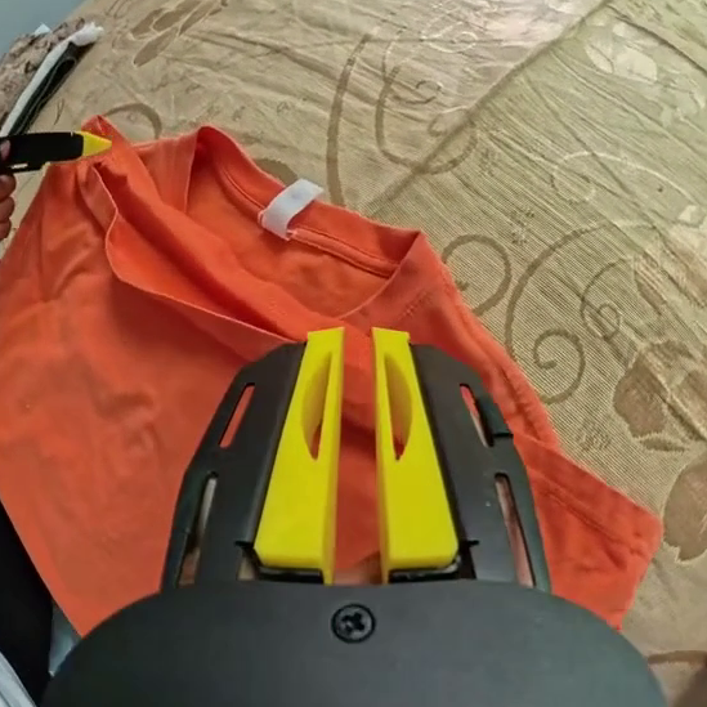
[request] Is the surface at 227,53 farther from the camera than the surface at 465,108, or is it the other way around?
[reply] the surface at 227,53
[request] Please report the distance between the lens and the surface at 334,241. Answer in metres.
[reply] 0.259 m
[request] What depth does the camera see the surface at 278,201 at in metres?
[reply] 0.269 m
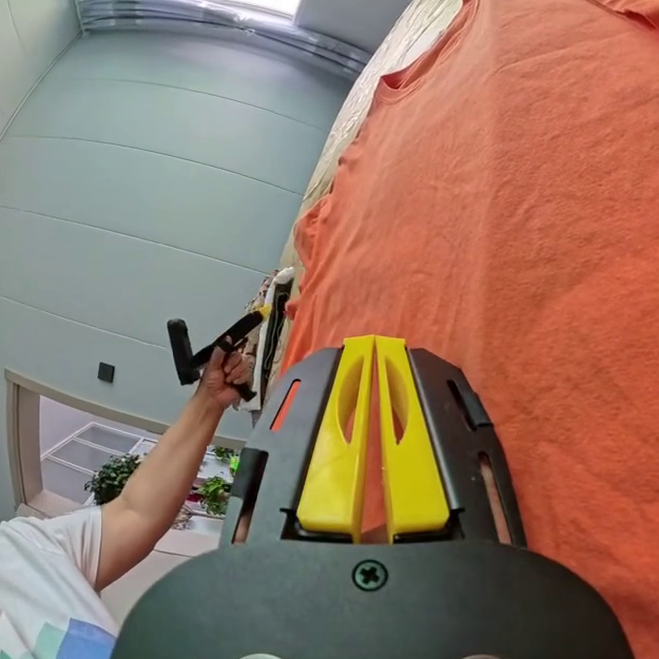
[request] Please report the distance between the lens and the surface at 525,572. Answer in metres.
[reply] 0.034 m
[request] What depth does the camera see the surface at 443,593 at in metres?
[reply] 0.036 m
